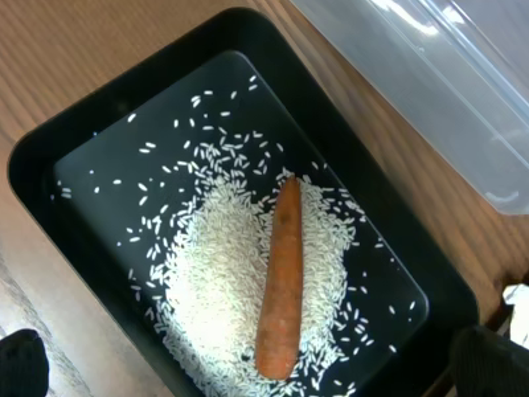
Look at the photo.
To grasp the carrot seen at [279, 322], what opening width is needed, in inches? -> 0.9 inches
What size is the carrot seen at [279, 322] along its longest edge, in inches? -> 5.2 inches
